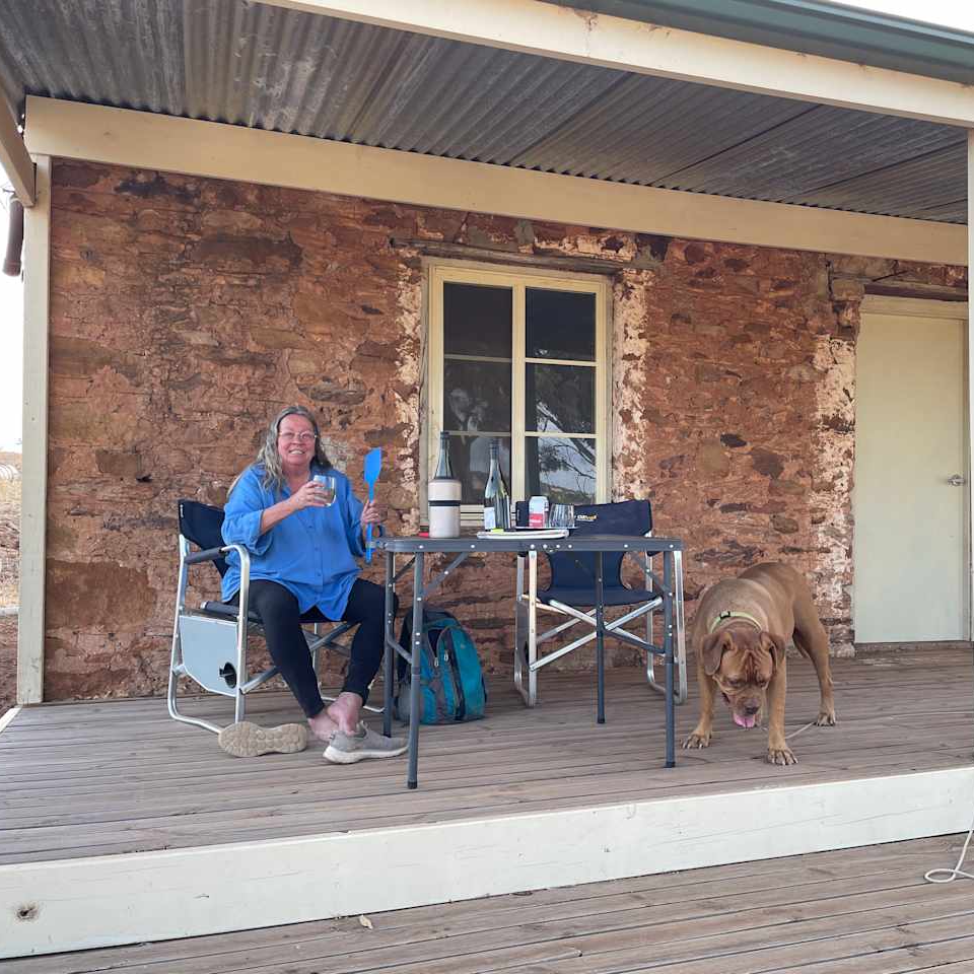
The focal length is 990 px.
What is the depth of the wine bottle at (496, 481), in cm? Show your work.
Endpoints: (494, 440), (494, 531)
True size ≈ 31.1 cm
Size in the image = 531 - 440 = 91 px
Distance from the camera = focal length × true size / size in the image = 990 × 31.1 / 91 = 338.3 cm
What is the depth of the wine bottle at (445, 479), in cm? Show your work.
Endpoints: (444, 432), (444, 538)
True size ≈ 34.5 cm
Size in the image = 538 - 432 = 106 px
Distance from the camera = focal length × true size / size in the image = 990 × 34.5 / 106 = 322.2 cm
